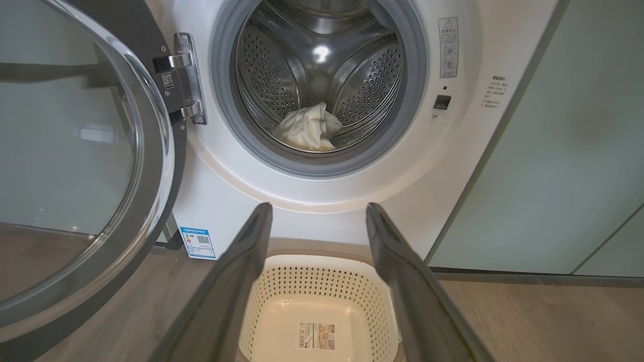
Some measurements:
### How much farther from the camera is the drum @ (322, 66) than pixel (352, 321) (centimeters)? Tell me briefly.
11.5 centimeters.

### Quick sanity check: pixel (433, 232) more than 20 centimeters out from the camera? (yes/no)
Yes

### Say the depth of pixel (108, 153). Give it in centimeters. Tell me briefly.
29.5 centimeters.

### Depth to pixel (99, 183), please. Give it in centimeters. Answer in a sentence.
I'd estimate 30.0 centimeters.

